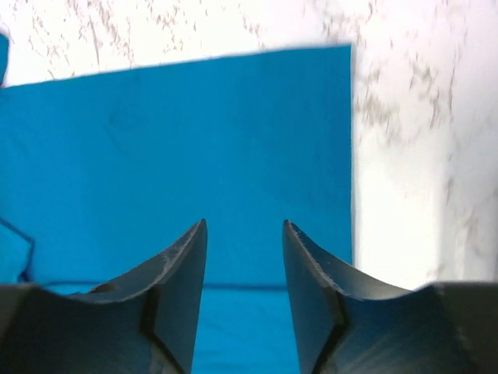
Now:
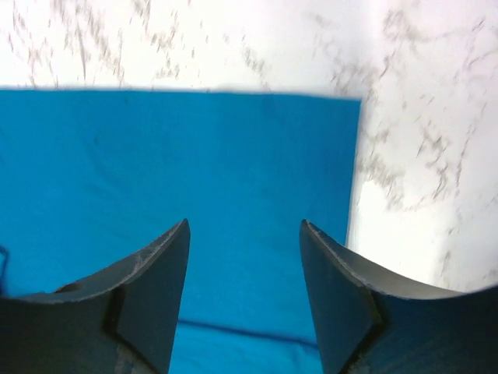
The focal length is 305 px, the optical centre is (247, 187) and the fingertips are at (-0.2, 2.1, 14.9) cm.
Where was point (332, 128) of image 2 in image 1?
[327, 75]
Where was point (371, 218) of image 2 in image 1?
[373, 156]
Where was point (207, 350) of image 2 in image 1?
[227, 311]
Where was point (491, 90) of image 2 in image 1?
[470, 17]
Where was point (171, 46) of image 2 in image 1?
[175, 23]
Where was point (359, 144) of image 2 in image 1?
[353, 87]
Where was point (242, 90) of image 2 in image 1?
[241, 53]
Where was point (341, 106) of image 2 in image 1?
[333, 53]
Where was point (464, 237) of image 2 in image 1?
[464, 161]
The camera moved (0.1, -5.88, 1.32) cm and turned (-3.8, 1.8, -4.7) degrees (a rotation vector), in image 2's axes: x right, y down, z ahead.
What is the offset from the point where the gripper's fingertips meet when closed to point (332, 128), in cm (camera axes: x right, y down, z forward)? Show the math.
Match in image 1: (327, 75)
Lens distortion: small
Without the rotation = (327, 75) rotated by (3.8, -1.8, 4.7) degrees = (329, 59)
Parallax in y = 59 − 128 = -69 px
Pixels from centre = 59 − 187 = -128 px
Depth = (focal length × move down − pixels from centre × move ahead) ÷ parallax = (305 × (-5.88) − (-128) × 1.32) ÷ (-69) = (-1793.4 − (-168.96)) ÷ (-69) = -1624.44 ÷ (-69) = 23.5 cm
Right of the camera = (x − centre x) × depth ÷ focal length = (332 − 247) × 23.5 ÷ 305 = 6.5 cm
Down from the camera = (y − centre y) × depth ÷ focal length = (128 − 187) × 23.5 ÷ 305 = -4.5 cm
Offset = (right, down, depth) − fingertips = (6.5, -4.5, 23.5) − (-0.2, 2.1, 14.9) = (6.7, -6.6, 8.6) cm
Between the fingers? no
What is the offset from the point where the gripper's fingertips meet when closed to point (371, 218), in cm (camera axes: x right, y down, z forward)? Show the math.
Match in image 1: (373, 156)
Lens distortion: small
Without the rotation = (373, 156) rotated by (3.8, -1.8, 4.7) degrees = (366, 146)
Parallax in y = 146 − 218 = -72 px
Pixels from centre = 146 − 187 = -41 px
Depth = (focal length × move down − pixels from centre × move ahead) ÷ parallax = (305 × (-5.88) − (-41) × 1.32) ÷ (-72) = (-1793.4 − (-54.12)) ÷ (-72) = -1739.28 ÷ (-72) = 24.2 cm
Right of the camera = (x − centre x) × depth ÷ focal length = (371 − 247) × 24.2 ÷ 305 = 9.8 cm
Down from the camera = (y − centre y) × depth ÷ focal length = (218 − 187) × 24.2 ÷ 305 = 2.5 cm
Offset = (right, down, depth) − fingertips = (9.8, 2.5, 24.2) − (-0.2, 2.1, 14.9) = (10.0, 0.4, 9.3) cm
Between the fingers? no
